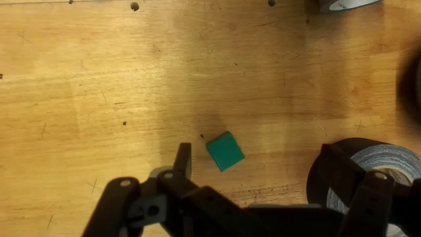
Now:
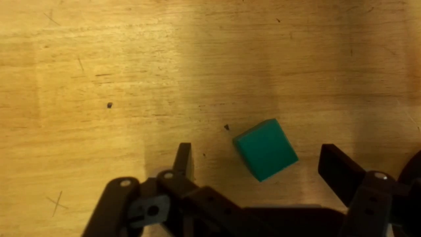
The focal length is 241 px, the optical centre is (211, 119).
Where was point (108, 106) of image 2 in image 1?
[124, 124]
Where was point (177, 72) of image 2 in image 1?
[168, 100]
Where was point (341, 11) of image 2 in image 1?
[278, 57]
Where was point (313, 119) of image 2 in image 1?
[258, 129]
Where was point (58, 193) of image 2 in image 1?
[94, 180]
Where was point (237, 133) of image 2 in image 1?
[209, 140]
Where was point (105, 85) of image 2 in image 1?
[120, 110]
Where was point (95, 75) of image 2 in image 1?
[114, 104]
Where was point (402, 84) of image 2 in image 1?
[317, 105]
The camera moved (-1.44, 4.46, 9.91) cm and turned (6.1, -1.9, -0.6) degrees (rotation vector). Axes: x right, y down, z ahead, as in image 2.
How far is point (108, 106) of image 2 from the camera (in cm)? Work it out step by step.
Same point in image 1: (124, 124)
Lens distortion: small
Corrected for the turn = (124, 124) rotated by (-6.1, 1.9, 0.6) degrees = (132, 149)
Parallax in y = 149 - 106 = 43 px
Pixels from centre = 149 - 119 = 30 px
Depth = (focal length × move down - pixels from centre × move ahead) / parallax = (241 × 4.46 - 30 × 9.91) / 43 = (1074.86 - 297.3) / 43 = 777.56 / 43 = 18.1 cm
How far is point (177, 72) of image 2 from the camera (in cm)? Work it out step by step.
Same point in image 1: (168, 100)
Lens distortion: small
Corrected for the turn = (168, 100) rotated by (-6.1, 1.9, 0.6) degrees = (176, 125)
Parallax in y = 125 - 72 = 53 px
Pixels from centre = 125 - 119 = 6 px
Depth = (focal length × move down - pixels from centre × move ahead) / parallax = (241 × 4.46 - 6 × 9.91) / 53 = (1074.86 - 59.46) / 53 = 1015.4 / 53 = 19.2 cm
